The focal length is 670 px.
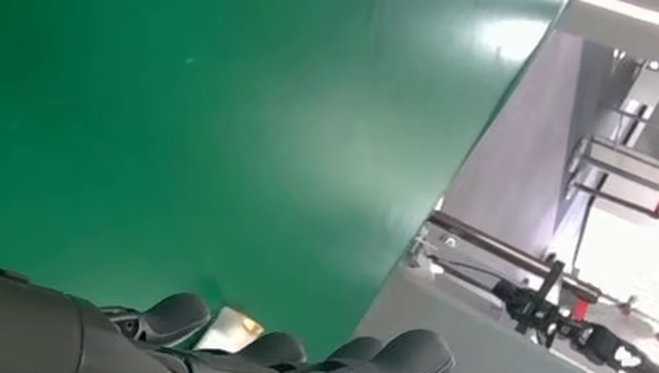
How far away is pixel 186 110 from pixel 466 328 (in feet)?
3.045

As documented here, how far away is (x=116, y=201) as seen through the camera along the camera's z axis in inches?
13.64

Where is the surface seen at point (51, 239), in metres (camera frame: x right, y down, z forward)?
(-0.136, 0.026, 0.320)

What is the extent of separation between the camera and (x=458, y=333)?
118.5 centimetres

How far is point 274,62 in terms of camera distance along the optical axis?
408 mm

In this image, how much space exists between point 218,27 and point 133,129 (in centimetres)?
7.3

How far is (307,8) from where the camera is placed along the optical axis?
41.5cm

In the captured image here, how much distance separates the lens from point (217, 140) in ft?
1.290

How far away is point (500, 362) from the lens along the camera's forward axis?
114.7 cm

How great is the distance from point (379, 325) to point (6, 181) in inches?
39.91

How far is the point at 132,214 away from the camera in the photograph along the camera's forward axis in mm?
358

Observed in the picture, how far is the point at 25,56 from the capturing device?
27.2 centimetres

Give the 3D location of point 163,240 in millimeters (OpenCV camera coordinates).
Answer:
(-98, 32, 387)

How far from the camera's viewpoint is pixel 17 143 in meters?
0.285

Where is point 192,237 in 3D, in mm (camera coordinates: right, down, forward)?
(-85, 32, 410)

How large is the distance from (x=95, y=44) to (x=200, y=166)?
11.0cm
